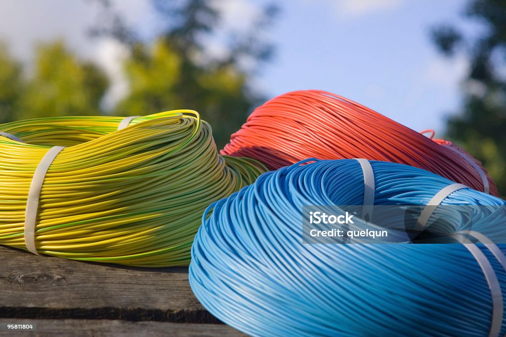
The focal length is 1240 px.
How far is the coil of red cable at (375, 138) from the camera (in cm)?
131.8
